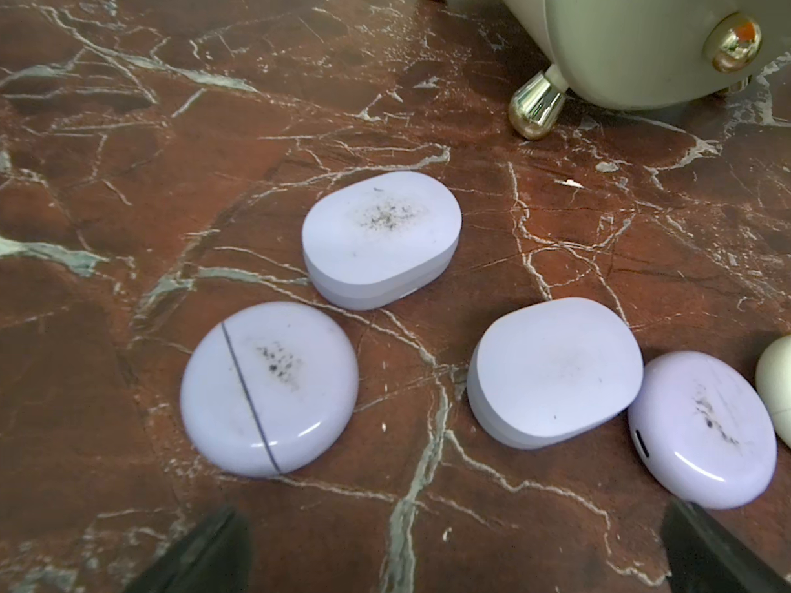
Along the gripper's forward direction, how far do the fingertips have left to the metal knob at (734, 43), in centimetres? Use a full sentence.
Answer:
To be level with the metal knob at (734, 43), the gripper must still advance 15.7 cm.
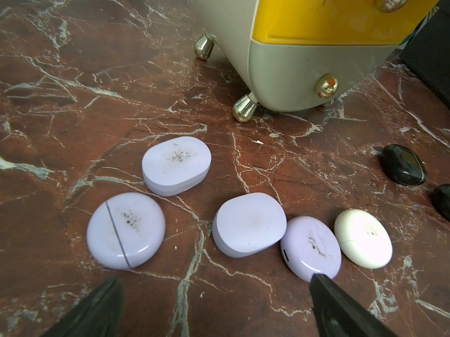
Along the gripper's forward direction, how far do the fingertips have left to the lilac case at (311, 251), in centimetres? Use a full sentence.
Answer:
To be level with the lilac case at (311, 251), the gripper must still advance 4.7 cm.
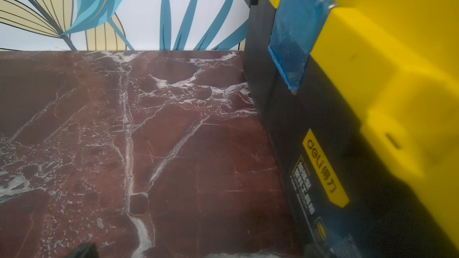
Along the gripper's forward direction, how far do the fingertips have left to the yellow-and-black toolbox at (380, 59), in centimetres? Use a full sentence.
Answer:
To be level with the yellow-and-black toolbox at (380, 59), the gripper must still advance 2.6 cm.
